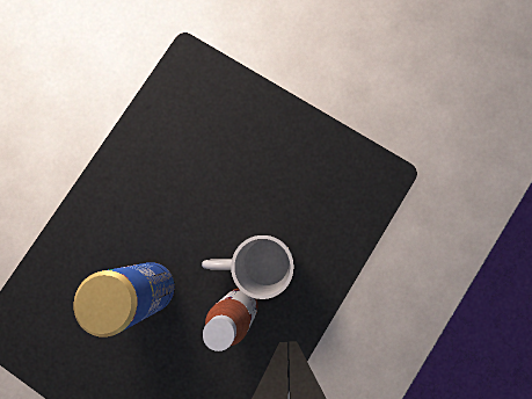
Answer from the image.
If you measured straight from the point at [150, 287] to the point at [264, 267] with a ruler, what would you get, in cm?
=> 15
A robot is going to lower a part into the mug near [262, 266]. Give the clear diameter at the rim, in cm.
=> 6
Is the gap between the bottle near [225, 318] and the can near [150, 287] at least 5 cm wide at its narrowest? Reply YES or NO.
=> YES
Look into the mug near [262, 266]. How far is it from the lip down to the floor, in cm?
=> 7
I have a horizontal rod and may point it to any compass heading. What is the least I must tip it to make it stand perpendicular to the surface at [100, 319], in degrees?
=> 90
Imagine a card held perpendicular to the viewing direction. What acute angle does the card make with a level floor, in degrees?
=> 8
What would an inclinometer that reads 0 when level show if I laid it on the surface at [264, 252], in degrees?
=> 0
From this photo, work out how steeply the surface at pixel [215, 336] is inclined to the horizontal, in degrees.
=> 0
